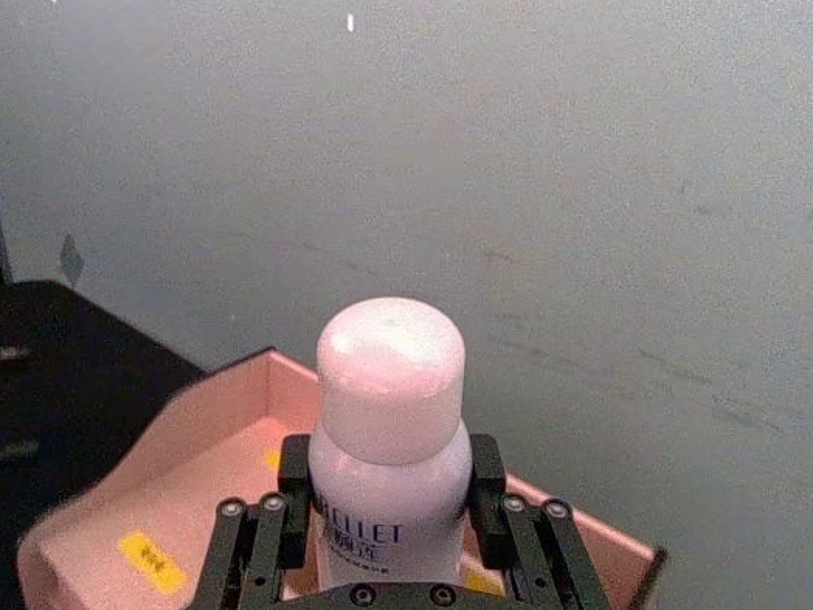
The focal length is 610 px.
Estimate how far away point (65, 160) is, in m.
0.76
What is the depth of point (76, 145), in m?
0.73
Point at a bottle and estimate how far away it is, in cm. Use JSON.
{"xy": [390, 450], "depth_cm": 13.2}
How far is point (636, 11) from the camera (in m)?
0.32
